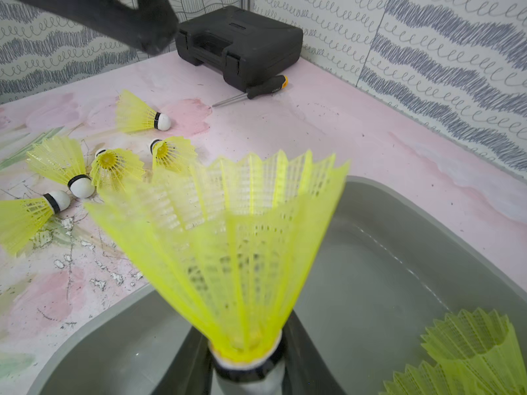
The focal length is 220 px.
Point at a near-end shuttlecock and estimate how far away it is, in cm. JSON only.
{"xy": [173, 151], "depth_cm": 33.1}
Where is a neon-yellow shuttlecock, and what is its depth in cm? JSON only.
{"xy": [471, 343], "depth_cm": 18.7}
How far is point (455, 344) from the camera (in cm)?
19.3
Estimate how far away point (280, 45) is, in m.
0.436
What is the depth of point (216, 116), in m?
0.406
